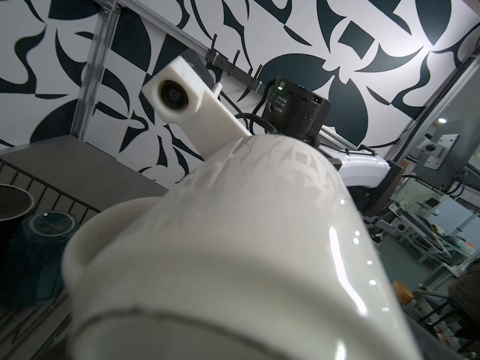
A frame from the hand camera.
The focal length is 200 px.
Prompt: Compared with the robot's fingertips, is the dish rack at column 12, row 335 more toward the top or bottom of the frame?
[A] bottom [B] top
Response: A

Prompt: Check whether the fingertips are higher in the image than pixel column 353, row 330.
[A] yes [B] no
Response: A

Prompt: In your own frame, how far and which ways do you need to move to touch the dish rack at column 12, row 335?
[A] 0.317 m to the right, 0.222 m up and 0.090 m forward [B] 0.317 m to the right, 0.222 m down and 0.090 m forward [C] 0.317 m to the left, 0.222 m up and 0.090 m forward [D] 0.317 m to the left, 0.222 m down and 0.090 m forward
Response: D

